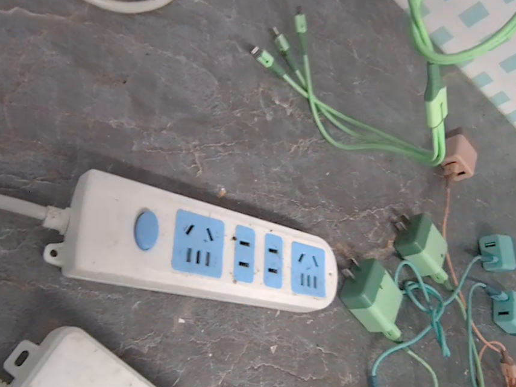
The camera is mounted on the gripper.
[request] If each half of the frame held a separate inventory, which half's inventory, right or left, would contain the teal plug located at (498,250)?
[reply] Right
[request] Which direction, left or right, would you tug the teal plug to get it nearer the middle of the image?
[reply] Left
